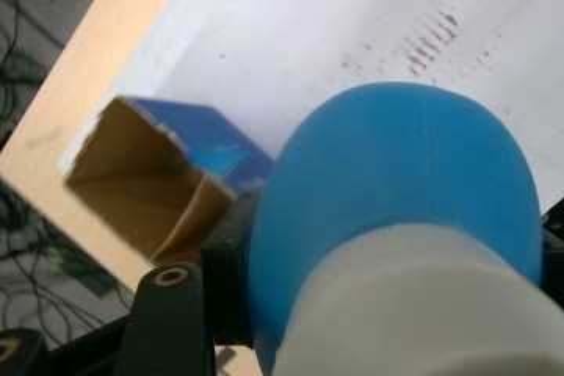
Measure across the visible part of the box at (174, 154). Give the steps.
True size ~ 16.6 cm
Opposite edges: (111, 228), (213, 111)
Size in pixels = sqrt((213 - 111)**2 + (228 - 111)**2) = 155 px
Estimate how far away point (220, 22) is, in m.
0.404
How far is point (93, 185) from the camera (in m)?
0.311
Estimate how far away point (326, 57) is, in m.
0.398
